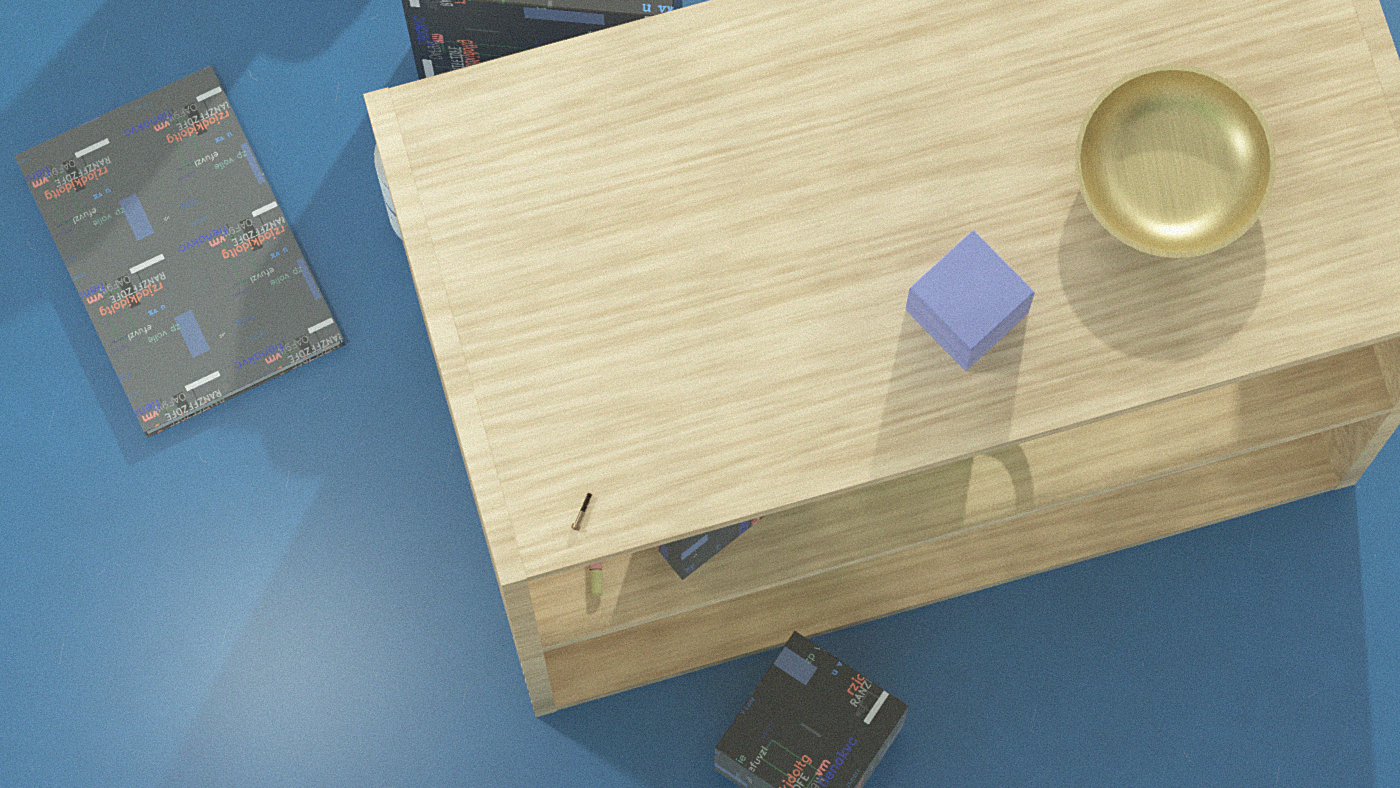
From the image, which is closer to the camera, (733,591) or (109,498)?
(733,591)

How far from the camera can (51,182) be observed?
2.58 meters

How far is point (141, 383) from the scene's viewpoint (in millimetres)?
2556

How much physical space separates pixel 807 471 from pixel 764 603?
421mm

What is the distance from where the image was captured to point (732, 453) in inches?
83.38

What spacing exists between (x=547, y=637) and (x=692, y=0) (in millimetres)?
507

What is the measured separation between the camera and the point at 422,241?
7.031ft

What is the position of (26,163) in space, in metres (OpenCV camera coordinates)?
(-0.420, -0.144, 2.588)

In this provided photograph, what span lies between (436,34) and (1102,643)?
1.798 feet

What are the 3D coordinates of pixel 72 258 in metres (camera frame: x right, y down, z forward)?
(-0.389, -0.084, 2.574)

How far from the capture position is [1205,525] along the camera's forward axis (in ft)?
8.37

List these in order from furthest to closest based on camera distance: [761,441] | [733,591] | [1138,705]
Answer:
1. [1138,705]
2. [733,591]
3. [761,441]

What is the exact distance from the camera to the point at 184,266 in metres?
2.57

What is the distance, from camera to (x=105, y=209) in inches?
101.62

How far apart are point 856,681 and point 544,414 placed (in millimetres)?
391

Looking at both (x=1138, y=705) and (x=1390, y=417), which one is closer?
(x=1390, y=417)

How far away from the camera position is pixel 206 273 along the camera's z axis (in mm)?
2572

